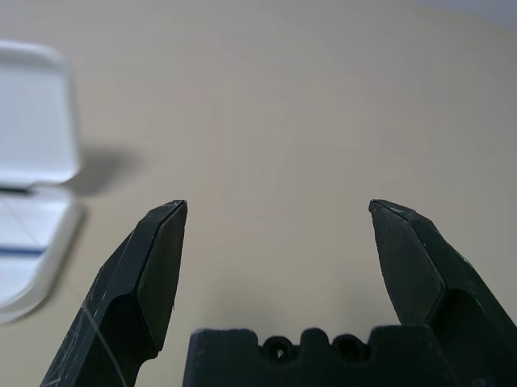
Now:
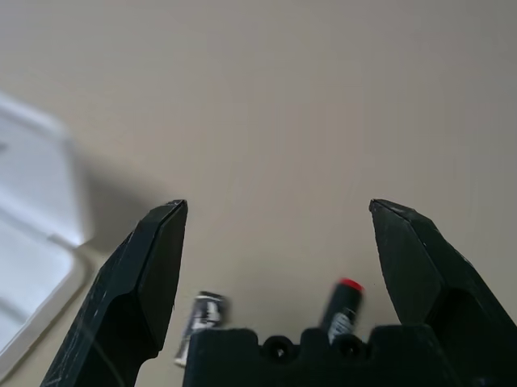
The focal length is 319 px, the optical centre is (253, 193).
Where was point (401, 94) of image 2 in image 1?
[323, 143]
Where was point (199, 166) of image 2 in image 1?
[91, 223]
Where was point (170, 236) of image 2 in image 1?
on the gripper
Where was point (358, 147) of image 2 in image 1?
[280, 198]
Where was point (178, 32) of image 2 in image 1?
[88, 77]
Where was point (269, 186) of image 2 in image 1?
hidden
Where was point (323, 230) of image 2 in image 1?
[239, 297]
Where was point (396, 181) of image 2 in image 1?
[321, 233]
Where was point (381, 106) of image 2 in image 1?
[303, 154]
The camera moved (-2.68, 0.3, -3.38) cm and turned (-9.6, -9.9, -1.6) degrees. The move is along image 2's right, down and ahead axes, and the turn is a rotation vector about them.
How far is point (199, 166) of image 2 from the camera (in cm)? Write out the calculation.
Same point in image 1: (91, 223)
Lens distortion: small
Corrected for the turn = (91, 223) rotated by (9.6, 9.9, 1.6) degrees = (155, 166)
Disparity in x = 155 - 199 = -44 px
Pixels from centre = 155 - 253 = -98 px
Depth = (focal length * move right - pixels from centre * move ahead) / disparity = (319 * (-2.68) - (-98) * (-3.38)) / (-44) = (-854.92 - 331.24) / (-44) = -1186.16 / (-44) = 27.0 cm
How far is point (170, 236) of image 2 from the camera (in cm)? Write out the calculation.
Same point in image 1: it moves with the camera, so can't triangulate
Depth by eye ≈ 10.3 cm
